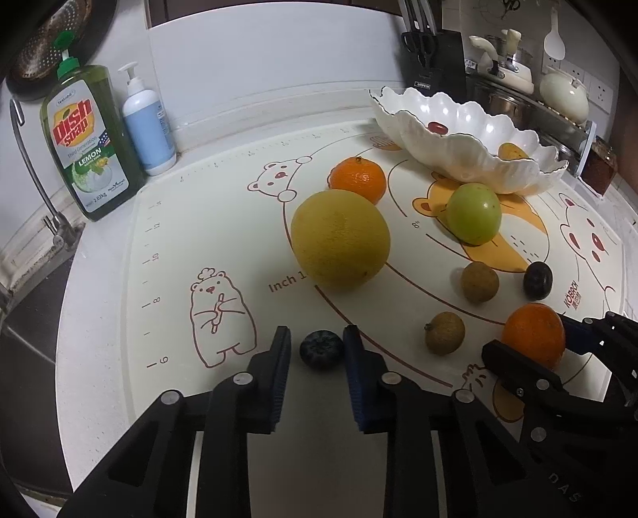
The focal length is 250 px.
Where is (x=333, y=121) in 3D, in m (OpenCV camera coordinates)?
(0.030, -0.259, 0.367)

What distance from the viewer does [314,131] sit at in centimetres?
33.5

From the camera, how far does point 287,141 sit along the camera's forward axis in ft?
1.022

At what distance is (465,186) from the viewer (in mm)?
154

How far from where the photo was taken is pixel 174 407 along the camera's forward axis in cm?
6.0

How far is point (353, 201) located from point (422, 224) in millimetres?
93

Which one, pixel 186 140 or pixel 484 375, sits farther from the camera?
pixel 186 140

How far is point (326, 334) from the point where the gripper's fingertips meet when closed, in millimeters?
13

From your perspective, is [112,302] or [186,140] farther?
[186,140]

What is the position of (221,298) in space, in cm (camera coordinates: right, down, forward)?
(-6.2, 1.8, 15.1)

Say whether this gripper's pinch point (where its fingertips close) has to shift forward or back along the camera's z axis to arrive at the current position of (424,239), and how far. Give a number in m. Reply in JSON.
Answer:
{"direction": "forward", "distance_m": 0.045}

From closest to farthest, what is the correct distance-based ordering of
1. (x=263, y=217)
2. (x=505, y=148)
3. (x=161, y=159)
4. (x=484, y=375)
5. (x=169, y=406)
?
(x=169, y=406) → (x=484, y=375) → (x=263, y=217) → (x=505, y=148) → (x=161, y=159)

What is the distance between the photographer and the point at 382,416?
0.216ft

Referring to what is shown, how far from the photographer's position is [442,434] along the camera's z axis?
0.061m

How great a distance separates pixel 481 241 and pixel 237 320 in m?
0.184

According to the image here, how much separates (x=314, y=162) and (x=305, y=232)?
176 mm

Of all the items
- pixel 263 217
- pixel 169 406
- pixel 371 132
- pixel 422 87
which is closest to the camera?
pixel 169 406

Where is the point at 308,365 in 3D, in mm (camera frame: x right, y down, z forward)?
(-4, 48, 117)

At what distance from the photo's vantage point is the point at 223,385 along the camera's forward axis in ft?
0.239

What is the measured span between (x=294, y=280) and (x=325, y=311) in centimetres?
3.1

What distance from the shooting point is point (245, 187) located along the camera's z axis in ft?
0.772

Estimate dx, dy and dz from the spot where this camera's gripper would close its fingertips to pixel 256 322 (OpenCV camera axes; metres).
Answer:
(-0.035, -0.004, 0.009)

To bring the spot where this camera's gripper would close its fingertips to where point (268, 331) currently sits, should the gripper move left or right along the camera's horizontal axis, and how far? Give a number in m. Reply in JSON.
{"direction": "left", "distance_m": 0.027}

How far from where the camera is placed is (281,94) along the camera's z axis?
0.360m

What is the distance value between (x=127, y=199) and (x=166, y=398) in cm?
32.4

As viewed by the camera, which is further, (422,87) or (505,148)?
(422,87)

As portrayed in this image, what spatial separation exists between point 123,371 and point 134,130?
310 millimetres
